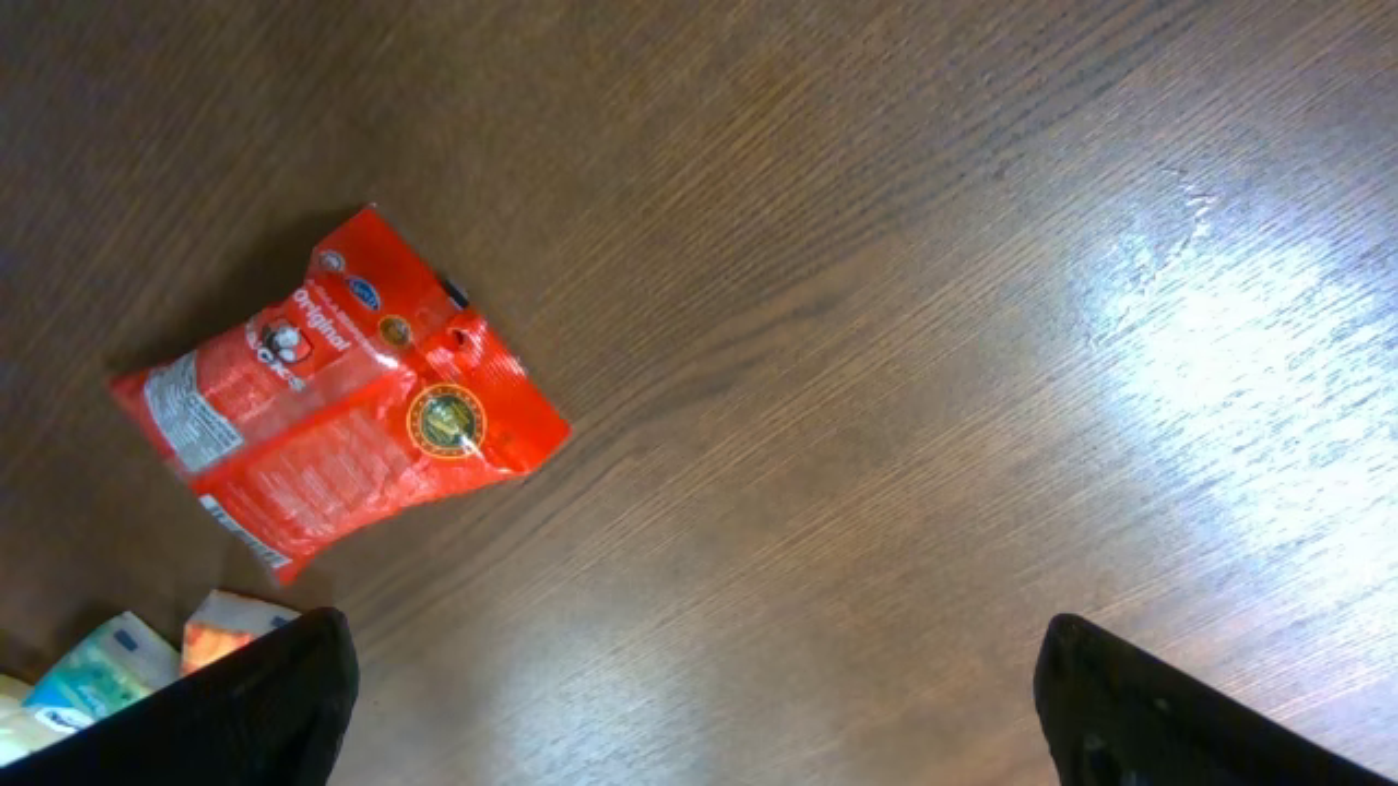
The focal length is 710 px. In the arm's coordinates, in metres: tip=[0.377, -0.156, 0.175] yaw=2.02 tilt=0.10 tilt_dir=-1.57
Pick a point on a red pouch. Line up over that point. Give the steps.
Red pouch: pixel (339, 405)
Where the gripper would land: (738, 300)
Error right in the picture ≈ -0.141 m
Error up in the picture ≈ -0.032 m
Picture right, in the arm's axes = (cos(yaw), sin(yaw)) = (cos(2.02), sin(2.02)) = (-0.434, 0.901)
Picture up, in the arm's axes = (-sin(yaw), cos(yaw)) = (-0.901, -0.434)
Move = error right × picture right + error up × picture up = -0.141 × (-0.434, 0.901) + (-0.032) × (-0.901, -0.434) = (0.090, -0.113) m
Goal = tip + move = (0.377, -0.156) + (0.090, -0.113) = (0.467, -0.269) m
Distance to move = √(0.090² + (-0.113)²) = 0.144 m
Lined up already (within 0.02 m)? 0.144 ≥ 0.02, so no
